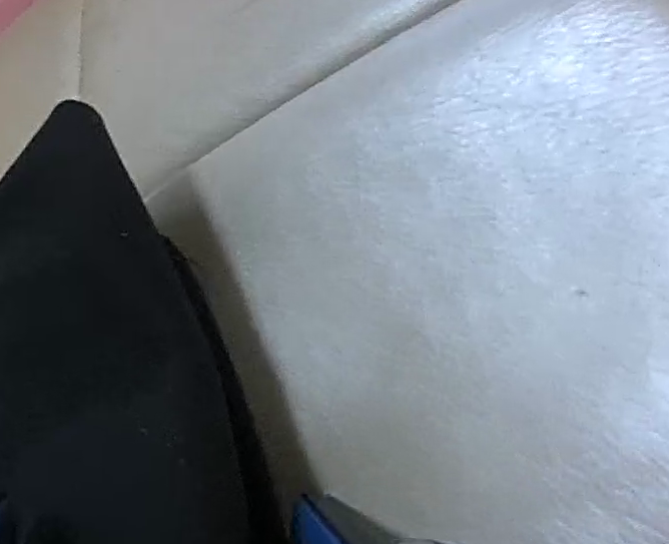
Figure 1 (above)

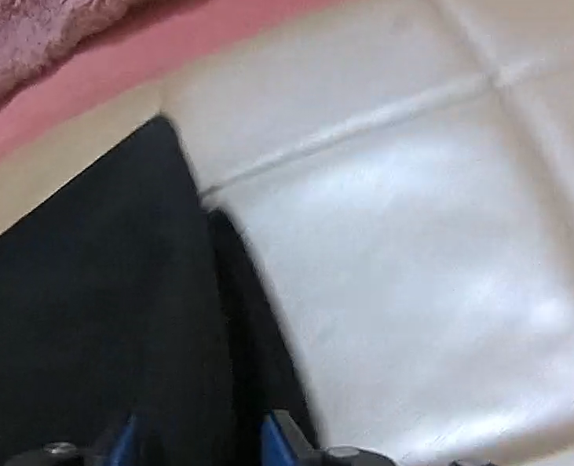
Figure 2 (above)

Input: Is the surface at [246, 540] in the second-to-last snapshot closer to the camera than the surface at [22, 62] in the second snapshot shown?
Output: yes
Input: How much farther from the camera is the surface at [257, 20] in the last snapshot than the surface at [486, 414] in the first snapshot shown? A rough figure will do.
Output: 282 millimeters
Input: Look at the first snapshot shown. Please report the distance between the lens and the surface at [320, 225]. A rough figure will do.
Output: 189 millimeters
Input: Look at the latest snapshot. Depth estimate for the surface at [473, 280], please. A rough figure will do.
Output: 242 millimeters
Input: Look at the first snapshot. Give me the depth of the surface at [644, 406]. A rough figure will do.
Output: 128 millimeters
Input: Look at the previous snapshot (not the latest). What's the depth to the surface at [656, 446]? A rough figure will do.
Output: 125 millimeters
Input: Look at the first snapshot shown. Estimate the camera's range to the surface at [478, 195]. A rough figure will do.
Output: 164 millimeters
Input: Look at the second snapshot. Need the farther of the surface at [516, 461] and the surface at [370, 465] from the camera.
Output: the surface at [516, 461]
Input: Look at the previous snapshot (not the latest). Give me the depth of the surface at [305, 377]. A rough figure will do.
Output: 177 millimeters
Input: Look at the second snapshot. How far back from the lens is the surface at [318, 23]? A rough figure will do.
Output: 401 millimeters
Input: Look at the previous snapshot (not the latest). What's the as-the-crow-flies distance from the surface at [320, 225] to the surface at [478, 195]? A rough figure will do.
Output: 44 millimeters
